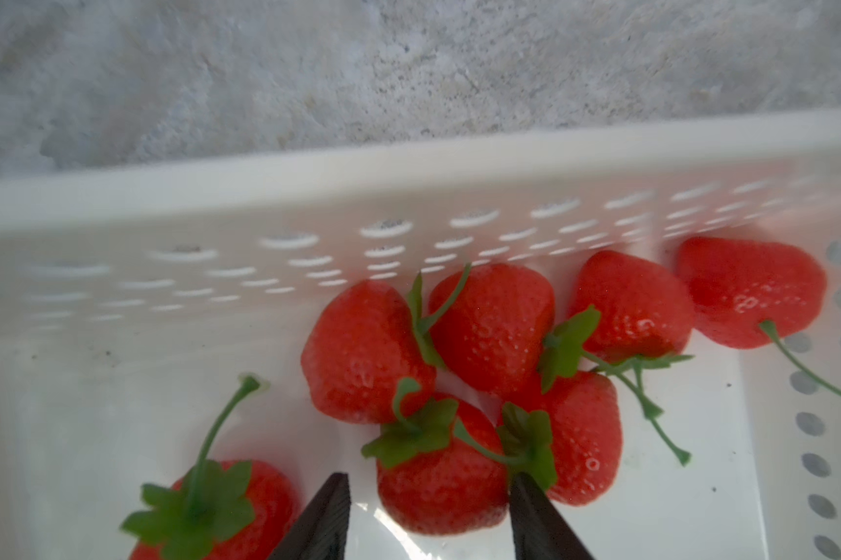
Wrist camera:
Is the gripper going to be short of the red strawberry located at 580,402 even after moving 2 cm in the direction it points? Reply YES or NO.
NO

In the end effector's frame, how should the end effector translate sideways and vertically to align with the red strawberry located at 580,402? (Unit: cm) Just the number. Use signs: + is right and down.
(4, -2)

